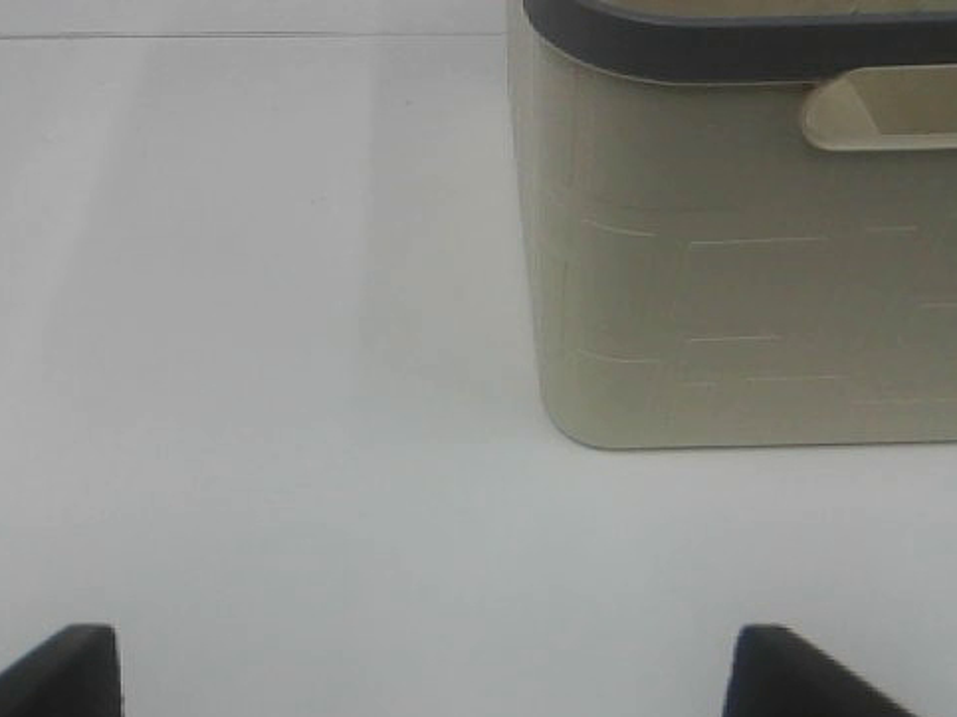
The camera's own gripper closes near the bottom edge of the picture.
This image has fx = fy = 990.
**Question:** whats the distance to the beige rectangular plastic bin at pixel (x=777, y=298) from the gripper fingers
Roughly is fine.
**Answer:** roughly 25 cm

